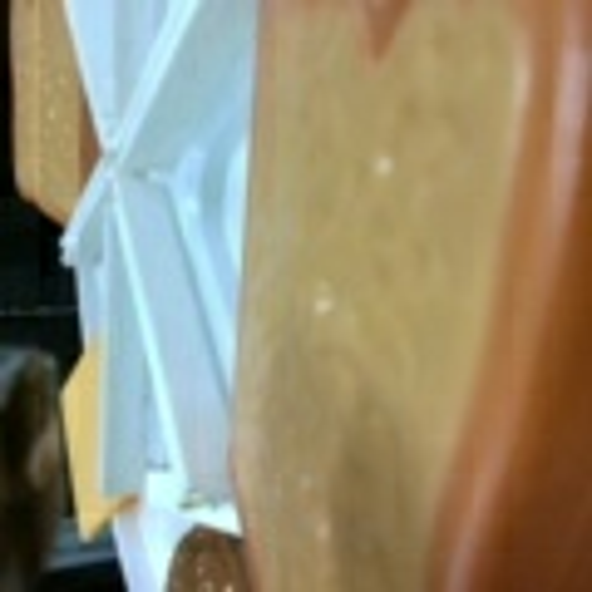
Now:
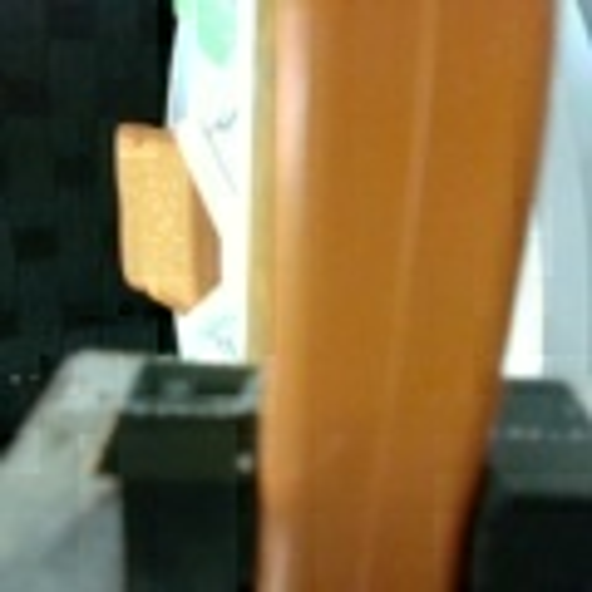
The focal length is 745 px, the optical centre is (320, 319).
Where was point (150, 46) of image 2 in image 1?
out of view
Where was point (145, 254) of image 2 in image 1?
[36, 154]
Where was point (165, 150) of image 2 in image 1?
[55, 6]
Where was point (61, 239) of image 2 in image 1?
out of view
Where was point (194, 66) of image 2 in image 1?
out of view
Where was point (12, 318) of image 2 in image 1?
out of view
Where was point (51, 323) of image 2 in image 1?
out of view
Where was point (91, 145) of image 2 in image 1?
hidden
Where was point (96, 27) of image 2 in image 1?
out of view
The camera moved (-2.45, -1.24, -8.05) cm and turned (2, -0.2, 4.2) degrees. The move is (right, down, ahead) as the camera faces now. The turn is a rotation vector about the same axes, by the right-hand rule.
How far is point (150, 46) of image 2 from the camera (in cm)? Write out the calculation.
In image 1: out of view, so can't triangulate
Depth ≈ 65.4 cm
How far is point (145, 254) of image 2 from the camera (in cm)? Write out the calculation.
In image 1: (36, 154)
Lens distortion: small
With the camera's turn undone = (36, 154) rotated by (-2, 0.2, -4.2) degrees = (31, 202)
Parallax in x = 31 - 145 = -114 px
Pixels from centre = 31 - 320 = -289 px
Depth = (focal length · move right - pixels from centre · move ahead) / parallax = (745 · (-2.45) - (-289) · (-8.05)) / (-114) = (-1825.25 - 2326.45) / (-114) = -4151.7 / (-114) = 36.4 cm
